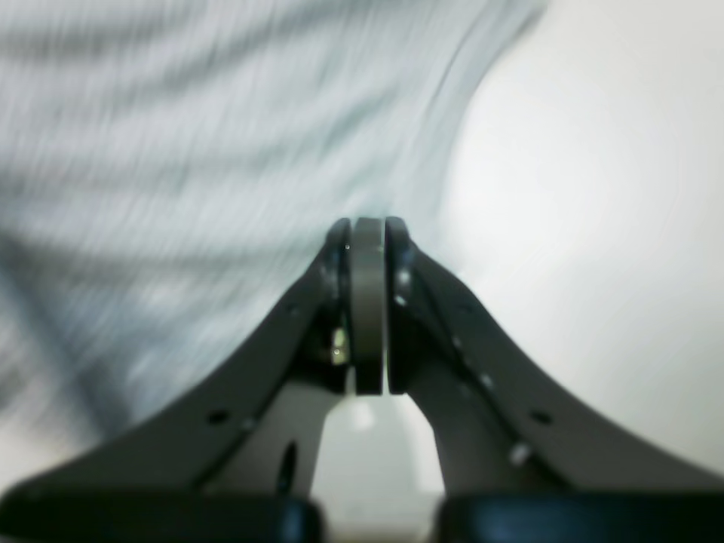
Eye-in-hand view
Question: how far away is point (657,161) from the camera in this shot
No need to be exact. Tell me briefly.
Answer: Depth: 216 millimeters.

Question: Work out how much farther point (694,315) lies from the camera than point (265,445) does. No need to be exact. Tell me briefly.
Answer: Roughly 150 millimeters.

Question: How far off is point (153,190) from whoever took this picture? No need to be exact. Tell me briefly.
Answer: Approximately 191 millimeters.

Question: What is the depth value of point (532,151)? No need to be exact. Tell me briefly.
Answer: Close to 209 millimeters.

